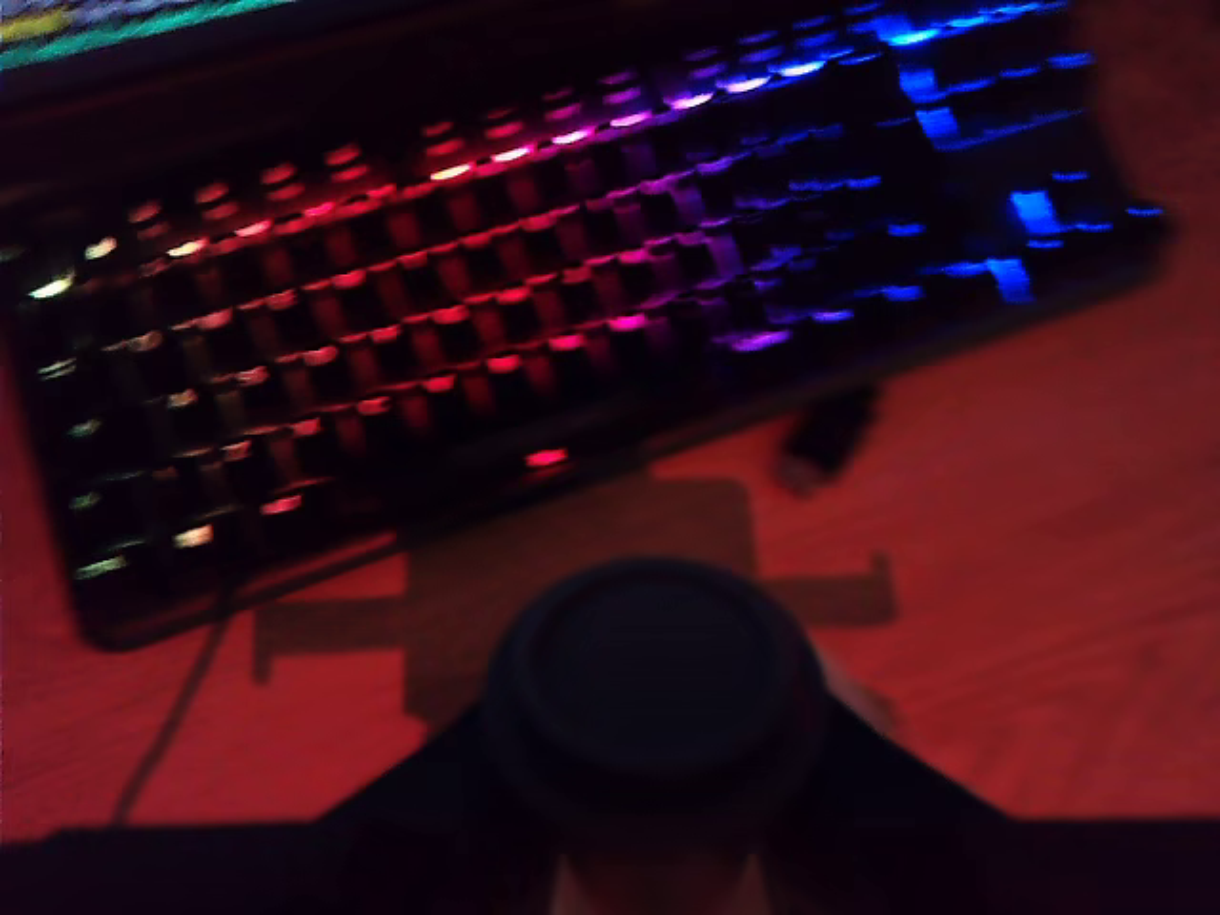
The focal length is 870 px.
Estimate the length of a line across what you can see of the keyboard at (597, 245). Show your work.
Actual size ~ 35.2 cm
Edge pixels: (37, 449), (1091, 67)
Size in pixels = sqrt((1091 - 37)**2 + (449 - 67)**2) = 1121 px
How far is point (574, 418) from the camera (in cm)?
24.8
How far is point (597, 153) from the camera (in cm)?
26.6
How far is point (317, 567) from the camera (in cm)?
23.8
